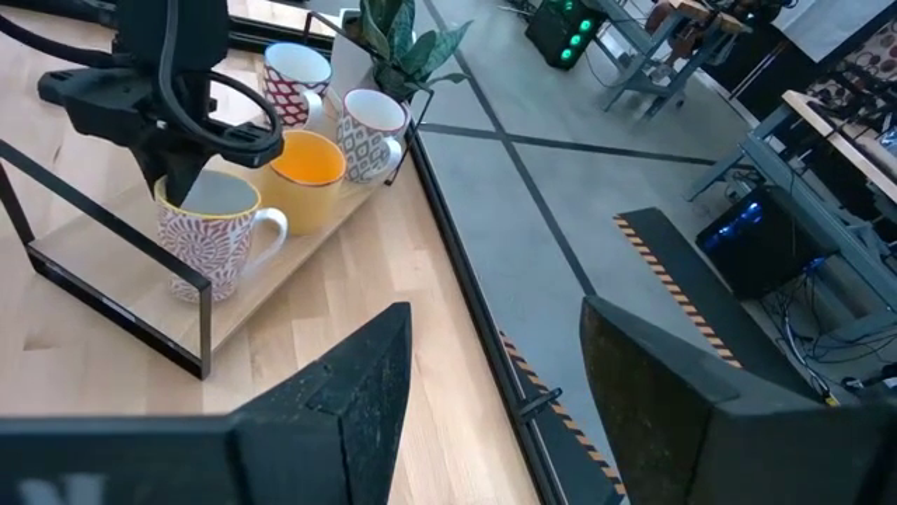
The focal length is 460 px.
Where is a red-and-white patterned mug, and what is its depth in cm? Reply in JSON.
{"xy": [297, 68], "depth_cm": 56.2}
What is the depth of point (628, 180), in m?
2.68
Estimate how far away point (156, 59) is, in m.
0.31
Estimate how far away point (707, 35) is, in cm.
316.2
